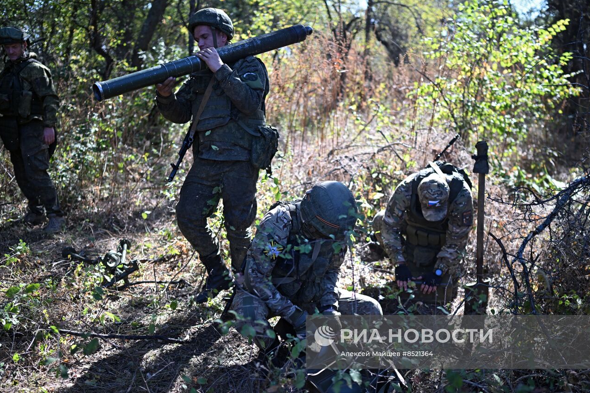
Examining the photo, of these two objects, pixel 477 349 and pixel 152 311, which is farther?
pixel 152 311

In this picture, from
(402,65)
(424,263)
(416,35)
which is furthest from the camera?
(416,35)

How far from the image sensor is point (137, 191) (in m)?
6.14

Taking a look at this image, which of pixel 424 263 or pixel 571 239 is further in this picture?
pixel 424 263

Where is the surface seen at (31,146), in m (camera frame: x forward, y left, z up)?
(5.27, 2.50, 0.48)

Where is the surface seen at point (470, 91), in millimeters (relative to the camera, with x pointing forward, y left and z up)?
(6819, -2183, 1313)

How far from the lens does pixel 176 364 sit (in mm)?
3446

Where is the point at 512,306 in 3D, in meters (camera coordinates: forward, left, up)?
(3.15, -1.26, -0.64)

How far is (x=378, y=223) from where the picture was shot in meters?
5.07

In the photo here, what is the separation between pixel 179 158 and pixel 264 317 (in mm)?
1554

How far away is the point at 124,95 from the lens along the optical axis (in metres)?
6.96

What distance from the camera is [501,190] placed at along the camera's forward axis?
20.4ft

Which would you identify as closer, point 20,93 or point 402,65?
point 20,93

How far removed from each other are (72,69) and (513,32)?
5.49 meters

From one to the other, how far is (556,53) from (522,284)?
7280mm

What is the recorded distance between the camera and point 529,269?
10.6ft

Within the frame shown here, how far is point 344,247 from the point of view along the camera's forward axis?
134 inches

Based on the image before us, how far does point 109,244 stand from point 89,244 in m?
0.18

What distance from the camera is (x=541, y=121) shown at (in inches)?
362

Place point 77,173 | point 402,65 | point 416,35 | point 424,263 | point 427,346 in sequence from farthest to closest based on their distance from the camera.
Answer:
point 416,35 > point 402,65 > point 77,173 > point 424,263 > point 427,346

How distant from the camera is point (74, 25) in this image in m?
7.12

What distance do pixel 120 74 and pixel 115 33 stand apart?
0.68 m

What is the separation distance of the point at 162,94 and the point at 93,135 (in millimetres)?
2677
